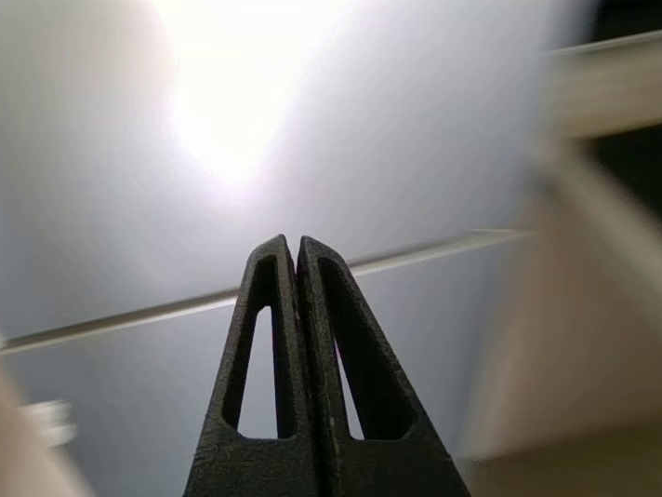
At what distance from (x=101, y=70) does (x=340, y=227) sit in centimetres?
29.5

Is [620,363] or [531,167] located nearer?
[531,167]

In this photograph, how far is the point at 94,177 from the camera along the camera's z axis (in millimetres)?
526

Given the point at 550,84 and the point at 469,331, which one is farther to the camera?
the point at 469,331

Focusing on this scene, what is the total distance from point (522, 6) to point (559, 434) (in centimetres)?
96.4

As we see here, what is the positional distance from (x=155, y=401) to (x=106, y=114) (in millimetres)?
408

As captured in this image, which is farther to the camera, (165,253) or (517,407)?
(517,407)

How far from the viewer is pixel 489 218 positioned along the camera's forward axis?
71.0 cm

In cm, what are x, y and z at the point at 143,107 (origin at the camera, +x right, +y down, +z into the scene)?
(-15.9, -12.0, 49.7)

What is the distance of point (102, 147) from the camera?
1.674 ft

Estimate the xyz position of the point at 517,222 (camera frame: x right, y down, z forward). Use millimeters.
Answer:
(208, -29, 726)

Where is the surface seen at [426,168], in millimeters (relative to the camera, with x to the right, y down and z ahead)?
(92, -80, 634)

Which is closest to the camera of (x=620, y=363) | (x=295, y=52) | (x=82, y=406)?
(x=295, y=52)

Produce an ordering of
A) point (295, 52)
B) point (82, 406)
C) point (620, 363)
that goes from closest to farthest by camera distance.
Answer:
point (295, 52) < point (82, 406) < point (620, 363)

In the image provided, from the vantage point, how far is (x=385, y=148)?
1.970ft

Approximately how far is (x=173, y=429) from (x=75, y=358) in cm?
19.3

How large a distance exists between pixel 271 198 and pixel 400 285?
219 millimetres

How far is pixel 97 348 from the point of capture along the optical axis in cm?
66.6

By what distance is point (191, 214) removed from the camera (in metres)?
0.587

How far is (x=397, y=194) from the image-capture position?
646 mm

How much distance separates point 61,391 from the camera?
2.273ft

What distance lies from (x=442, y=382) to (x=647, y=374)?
0.524 metres

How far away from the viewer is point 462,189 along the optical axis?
26.29 inches
